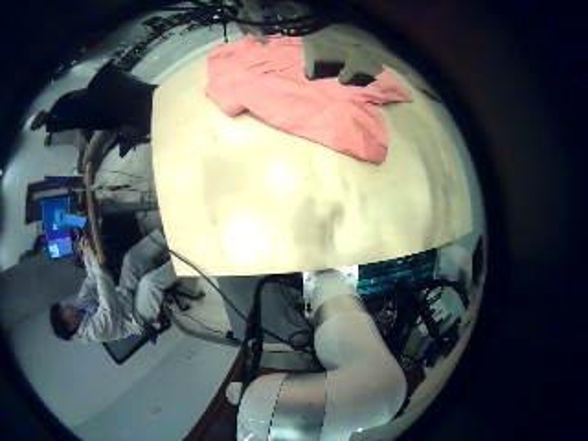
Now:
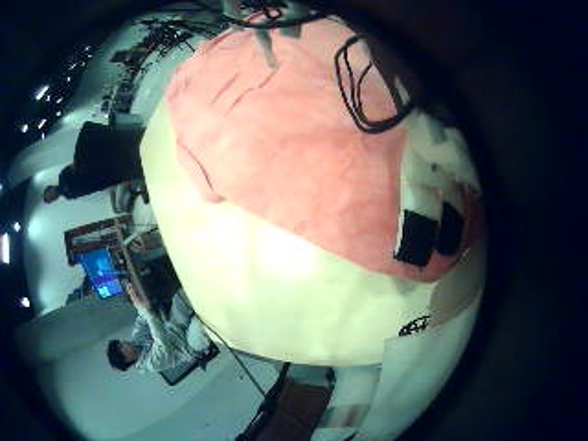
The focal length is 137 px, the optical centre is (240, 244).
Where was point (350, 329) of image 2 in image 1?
[319, 220]
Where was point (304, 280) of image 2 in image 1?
[286, 177]
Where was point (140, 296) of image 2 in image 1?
[94, 248]
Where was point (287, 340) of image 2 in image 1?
[266, 242]
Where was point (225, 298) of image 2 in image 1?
[211, 207]
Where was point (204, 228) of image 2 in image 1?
[212, 145]
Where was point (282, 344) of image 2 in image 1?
[260, 248]
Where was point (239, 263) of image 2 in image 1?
[237, 169]
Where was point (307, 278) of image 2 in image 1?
[289, 175]
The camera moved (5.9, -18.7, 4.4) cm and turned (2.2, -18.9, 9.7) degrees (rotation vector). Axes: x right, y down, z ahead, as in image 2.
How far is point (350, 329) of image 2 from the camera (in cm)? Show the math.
In image 1: (319, 220)
Lens distortion: too large to triangulate
Depth ≈ 13.7 cm
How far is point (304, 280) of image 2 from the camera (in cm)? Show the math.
In image 1: (286, 177)
Lens distortion: too large to triangulate
Depth ≈ 16.5 cm
